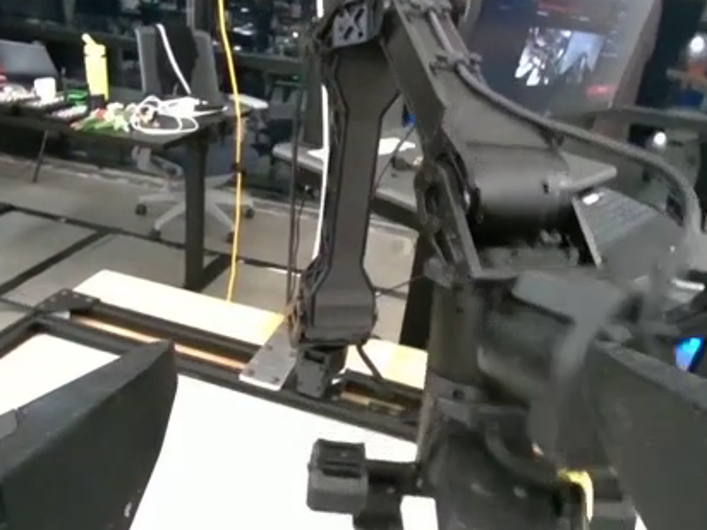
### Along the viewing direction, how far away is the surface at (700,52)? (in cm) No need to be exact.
~332 cm

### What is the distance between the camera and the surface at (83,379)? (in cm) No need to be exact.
~8 cm

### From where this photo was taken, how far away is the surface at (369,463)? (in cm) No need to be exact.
~32 cm

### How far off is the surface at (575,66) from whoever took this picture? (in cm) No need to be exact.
~97 cm

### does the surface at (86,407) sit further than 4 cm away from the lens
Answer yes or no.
yes

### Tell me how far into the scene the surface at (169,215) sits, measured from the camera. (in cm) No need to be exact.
~297 cm

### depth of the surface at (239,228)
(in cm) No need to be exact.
~292 cm

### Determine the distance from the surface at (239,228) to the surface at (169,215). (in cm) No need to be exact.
~41 cm

